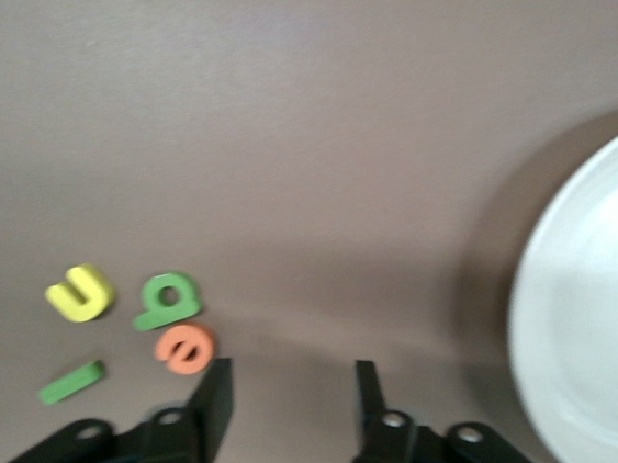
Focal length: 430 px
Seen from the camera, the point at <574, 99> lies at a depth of 19.6 cm.
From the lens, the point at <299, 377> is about 21.9 cm away.
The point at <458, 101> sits 19.8 cm from the camera.
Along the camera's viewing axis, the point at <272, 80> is 19.9 cm out.
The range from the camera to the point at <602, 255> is 20.0 cm.
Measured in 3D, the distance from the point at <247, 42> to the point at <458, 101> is 10.2 cm.
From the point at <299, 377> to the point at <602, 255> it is 16.2 cm.
